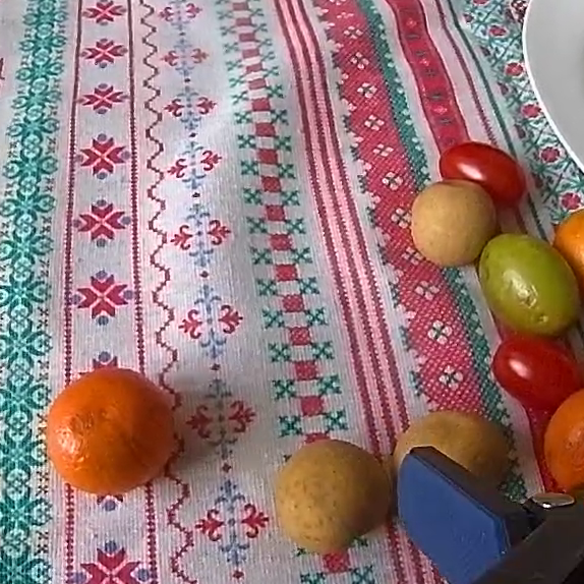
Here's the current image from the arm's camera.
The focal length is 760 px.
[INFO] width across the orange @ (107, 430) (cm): 3
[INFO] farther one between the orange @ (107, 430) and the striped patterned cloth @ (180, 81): striped patterned cloth
